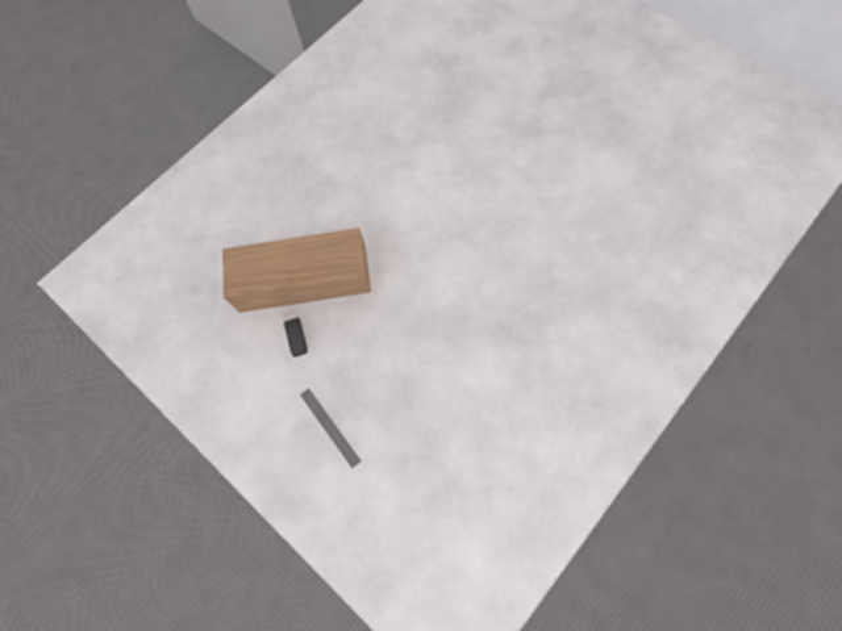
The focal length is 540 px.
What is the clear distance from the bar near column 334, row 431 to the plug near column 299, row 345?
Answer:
About 1.4 inches.
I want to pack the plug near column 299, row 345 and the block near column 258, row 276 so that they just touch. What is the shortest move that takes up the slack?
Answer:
About 0.5 inches.
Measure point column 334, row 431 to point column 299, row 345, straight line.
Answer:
About 3.8 inches.
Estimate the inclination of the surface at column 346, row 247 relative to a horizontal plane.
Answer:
About 0 deg.
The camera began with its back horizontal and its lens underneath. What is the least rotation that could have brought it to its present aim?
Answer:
About 21 deg.
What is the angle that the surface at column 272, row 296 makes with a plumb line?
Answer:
About 1 deg.
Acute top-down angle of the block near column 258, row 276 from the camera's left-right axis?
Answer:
About 8 deg.
